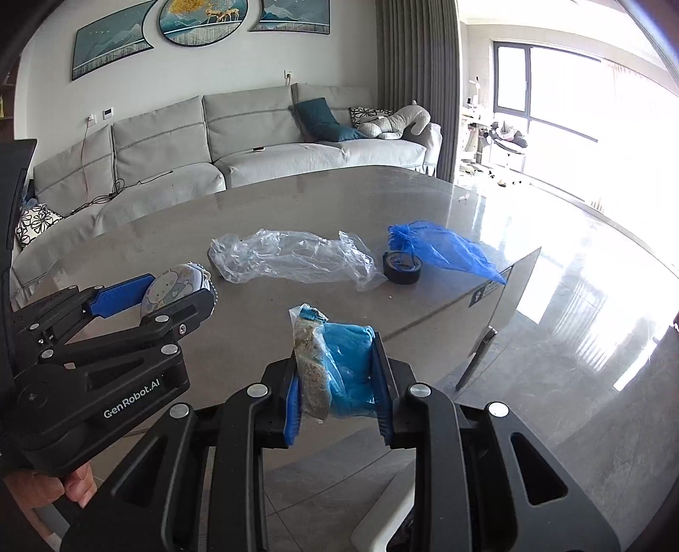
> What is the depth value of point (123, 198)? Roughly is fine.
Approximately 97 cm.
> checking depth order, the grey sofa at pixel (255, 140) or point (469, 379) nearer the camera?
Point (469, 379).
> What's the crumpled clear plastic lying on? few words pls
On the table
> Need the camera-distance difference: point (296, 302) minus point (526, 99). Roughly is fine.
Approximately -197 cm.
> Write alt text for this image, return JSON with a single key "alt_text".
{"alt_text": "View from a gripper camera in a bright living room, with a long sofa, wall art and a glossy table"}
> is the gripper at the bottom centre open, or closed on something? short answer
Closed on a blue and beige item
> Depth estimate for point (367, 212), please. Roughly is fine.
Approximately 53 cm.
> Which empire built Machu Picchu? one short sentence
The Inca Empire built Machu Picchu.
